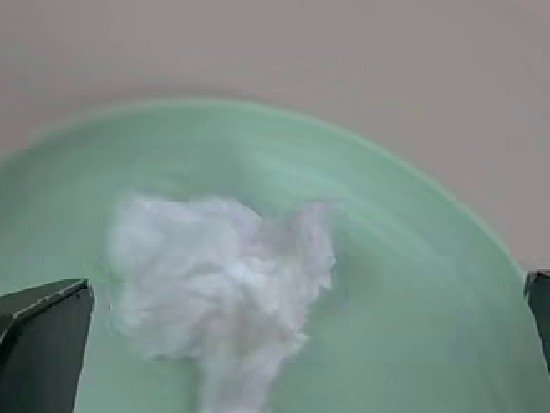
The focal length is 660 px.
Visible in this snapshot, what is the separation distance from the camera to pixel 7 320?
75 millimetres

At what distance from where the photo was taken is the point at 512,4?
0.322 metres

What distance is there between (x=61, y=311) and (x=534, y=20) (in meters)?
0.295

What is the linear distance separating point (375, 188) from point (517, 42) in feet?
0.430

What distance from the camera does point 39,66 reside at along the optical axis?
0.216m

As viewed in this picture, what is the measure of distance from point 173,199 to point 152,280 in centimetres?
2.8

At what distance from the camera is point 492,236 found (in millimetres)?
231

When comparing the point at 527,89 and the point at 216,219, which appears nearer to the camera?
the point at 216,219

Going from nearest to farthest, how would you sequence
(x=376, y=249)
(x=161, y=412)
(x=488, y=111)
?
(x=161, y=412) < (x=376, y=249) < (x=488, y=111)

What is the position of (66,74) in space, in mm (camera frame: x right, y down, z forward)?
(-69, -44, 217)

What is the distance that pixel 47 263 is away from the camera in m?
0.176

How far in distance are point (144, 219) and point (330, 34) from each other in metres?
0.125

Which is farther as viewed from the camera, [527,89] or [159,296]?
[527,89]

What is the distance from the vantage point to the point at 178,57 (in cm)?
23.8

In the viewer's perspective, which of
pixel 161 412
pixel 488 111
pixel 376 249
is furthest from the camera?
pixel 488 111

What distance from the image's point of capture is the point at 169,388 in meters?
0.171

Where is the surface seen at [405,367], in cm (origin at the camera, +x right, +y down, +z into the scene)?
(3.8, 4.8, 19.7)

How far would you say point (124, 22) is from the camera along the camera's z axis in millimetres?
240

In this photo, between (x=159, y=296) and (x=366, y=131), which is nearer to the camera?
(x=159, y=296)

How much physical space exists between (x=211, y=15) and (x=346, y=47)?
0.055 meters

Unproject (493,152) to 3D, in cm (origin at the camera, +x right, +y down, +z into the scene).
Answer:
(8.4, -2.0, 25.9)

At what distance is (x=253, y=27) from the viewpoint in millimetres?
260

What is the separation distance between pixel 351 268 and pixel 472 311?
4.2 cm
